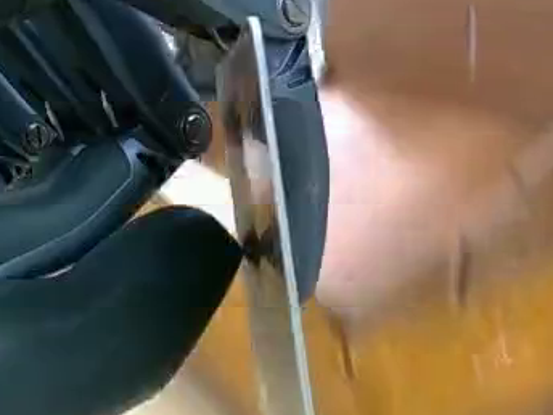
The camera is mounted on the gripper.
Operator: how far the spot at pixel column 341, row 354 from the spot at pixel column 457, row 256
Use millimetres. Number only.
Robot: 37
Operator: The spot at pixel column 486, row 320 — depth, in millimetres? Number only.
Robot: 184
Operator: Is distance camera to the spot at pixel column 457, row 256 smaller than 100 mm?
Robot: No
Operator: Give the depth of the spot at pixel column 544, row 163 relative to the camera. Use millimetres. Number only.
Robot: 178
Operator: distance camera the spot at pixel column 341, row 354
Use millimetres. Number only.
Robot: 168
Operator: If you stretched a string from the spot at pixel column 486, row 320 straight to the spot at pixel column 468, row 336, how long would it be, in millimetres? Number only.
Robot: 7
